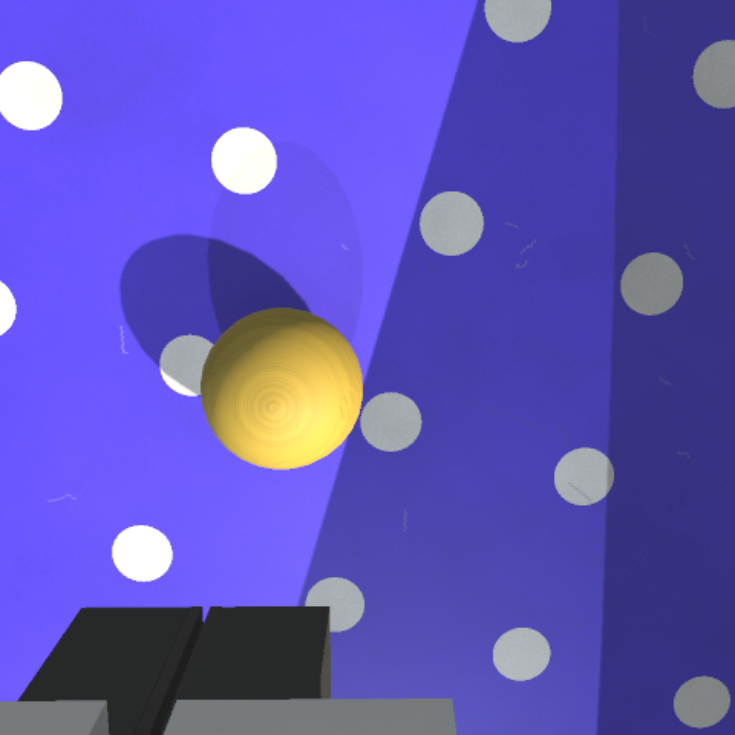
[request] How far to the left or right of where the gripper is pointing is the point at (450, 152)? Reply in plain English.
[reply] 3.6 centimeters to the right, roughly.
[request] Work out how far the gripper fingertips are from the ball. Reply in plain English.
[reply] The gap is 11.5 centimeters.
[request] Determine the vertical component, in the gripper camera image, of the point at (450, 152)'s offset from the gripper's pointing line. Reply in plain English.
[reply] Should be 5.3 centimeters up.
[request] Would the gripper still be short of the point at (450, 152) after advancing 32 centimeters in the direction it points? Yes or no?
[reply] No
